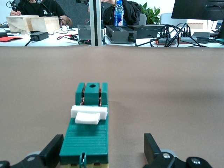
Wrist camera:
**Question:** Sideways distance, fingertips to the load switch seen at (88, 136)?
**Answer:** left: 1.4 centimetres

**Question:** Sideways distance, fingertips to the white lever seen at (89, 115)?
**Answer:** left: 1.4 centimetres

